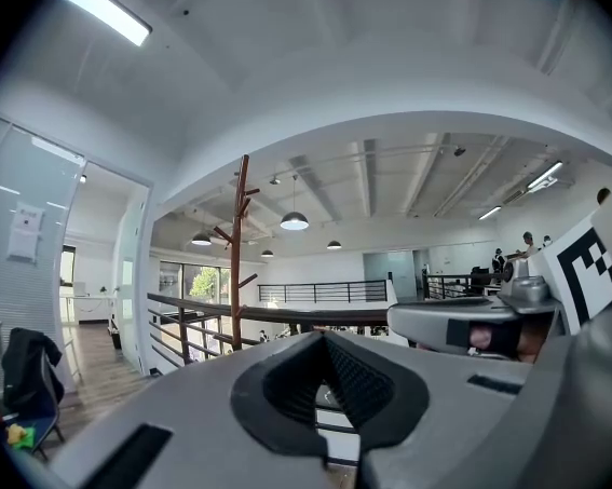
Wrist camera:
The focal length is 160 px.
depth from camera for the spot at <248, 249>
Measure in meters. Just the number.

6.05

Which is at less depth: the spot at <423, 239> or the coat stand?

coat stand

